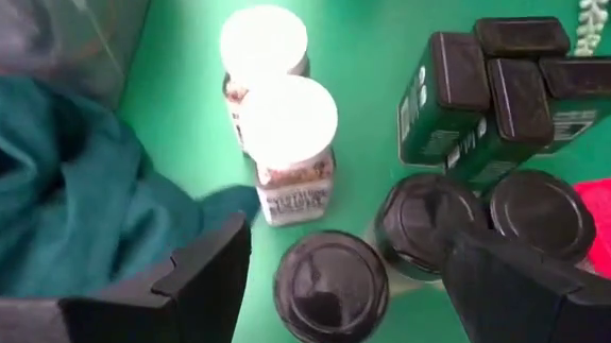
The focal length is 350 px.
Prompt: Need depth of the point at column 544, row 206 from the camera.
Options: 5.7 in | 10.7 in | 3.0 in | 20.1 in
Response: 5.7 in

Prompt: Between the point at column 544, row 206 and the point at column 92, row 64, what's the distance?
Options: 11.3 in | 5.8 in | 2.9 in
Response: 11.3 in

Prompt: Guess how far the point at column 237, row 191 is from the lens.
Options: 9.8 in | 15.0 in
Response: 9.8 in

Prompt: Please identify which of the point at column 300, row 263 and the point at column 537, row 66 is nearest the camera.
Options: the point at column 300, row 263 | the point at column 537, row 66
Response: the point at column 300, row 263

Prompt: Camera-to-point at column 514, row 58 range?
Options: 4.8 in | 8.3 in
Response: 8.3 in

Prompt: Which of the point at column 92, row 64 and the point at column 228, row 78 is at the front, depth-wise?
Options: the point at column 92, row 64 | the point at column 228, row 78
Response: the point at column 228, row 78

